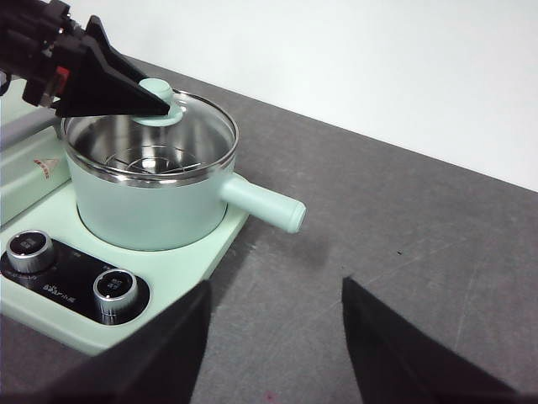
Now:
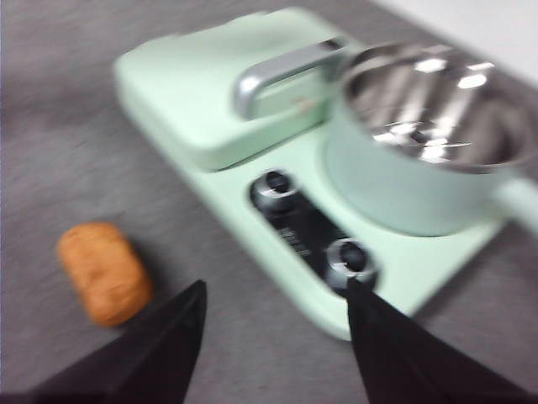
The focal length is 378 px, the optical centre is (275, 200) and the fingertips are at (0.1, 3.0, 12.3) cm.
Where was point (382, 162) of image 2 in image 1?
[125, 196]
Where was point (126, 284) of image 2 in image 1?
out of view
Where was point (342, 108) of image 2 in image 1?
[72, 160]
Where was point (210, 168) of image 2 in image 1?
out of view
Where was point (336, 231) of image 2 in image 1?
[101, 268]
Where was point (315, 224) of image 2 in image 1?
[79, 269]
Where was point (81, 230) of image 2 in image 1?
out of view
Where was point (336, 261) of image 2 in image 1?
[102, 292]
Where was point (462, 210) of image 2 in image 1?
[202, 214]
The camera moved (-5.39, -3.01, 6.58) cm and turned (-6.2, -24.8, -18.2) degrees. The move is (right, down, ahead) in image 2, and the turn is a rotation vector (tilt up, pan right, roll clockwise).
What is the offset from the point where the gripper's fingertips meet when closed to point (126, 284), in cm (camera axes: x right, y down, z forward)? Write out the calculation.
Match in image 1: out of view, so can't triangulate
Depth ≈ 27.7 cm
Right of the camera = (x - centre x) · depth / focal length = (126 - 275) · 27.7 / 378 = -10.9 cm
Down from the camera = (y - centre y) · depth / focal length = (284 - 200) · 27.7 / 378 = 6.2 cm
From the fingertips = (right, down, depth) - fingertips = (-10.9, 6.2, 27.7) - (0.1, 3.0, 12.3) = (-11.0, 3.2, 15.4) cm
Between the fingers? no
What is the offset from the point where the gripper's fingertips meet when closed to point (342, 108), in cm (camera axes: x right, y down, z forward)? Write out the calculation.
Match in image 1: (72, 160)
Lens distortion: small
Without the rotation = (72, 160) rotated by (6.2, 24.8, 18.2) degrees = (274, 93)
Shift in x = 274 - 342 = -68 px
Pixels from centre = 274 - 275 = -1 px
Depth = (focal length · move right - pixels from centre · move ahead) / shift = (378 · (-5.39) - (-1) · 6.58) / (-68) = (-2037.42 - (-6.58)) / (-68) = -2030.84 / (-68) = 29.9 cm
Right of the camera = (x - centre x) · depth / focal length = (342 - 275) · 29.9 / 378 = 5.3 cm
Down from the camera = (y - centre y) · depth / focal length = (108 - 200) · 29.9 / 378 = -7.3 cm
From the fingertips = (right, down, depth) - fingertips = (5.3, -7.3, 29.9) - (0.1, 3.0, 12.3) = (5.2, -10.3, 17.6) cm
Between the fingers? no
